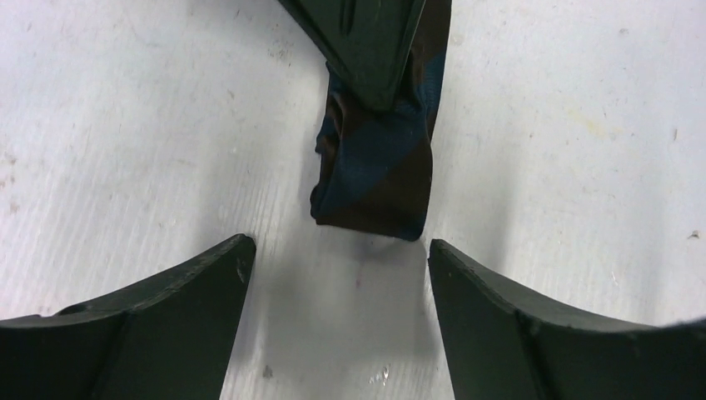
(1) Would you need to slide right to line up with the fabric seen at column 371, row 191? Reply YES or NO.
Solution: YES
